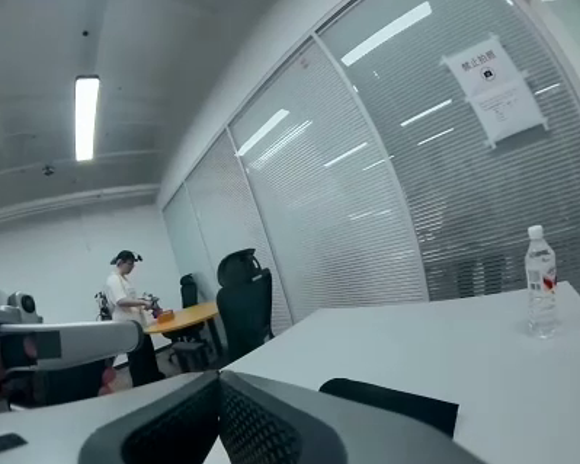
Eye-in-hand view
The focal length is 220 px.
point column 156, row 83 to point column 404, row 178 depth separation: 3.0 ft
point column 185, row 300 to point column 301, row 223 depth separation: 3.8 ft
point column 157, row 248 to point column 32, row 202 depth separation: 5.2 ft
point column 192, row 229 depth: 8.9 ft
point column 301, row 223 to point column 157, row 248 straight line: 8.9 ft
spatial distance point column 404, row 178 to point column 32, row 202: 12.5 ft
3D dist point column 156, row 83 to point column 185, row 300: 9.7 ft
